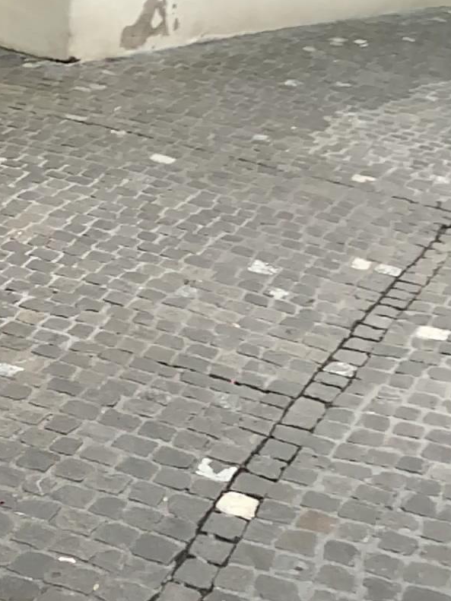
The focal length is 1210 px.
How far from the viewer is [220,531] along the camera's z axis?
2984 mm

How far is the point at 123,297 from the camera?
4.30 m

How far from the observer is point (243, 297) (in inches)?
175

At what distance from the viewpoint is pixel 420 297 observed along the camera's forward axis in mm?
4642
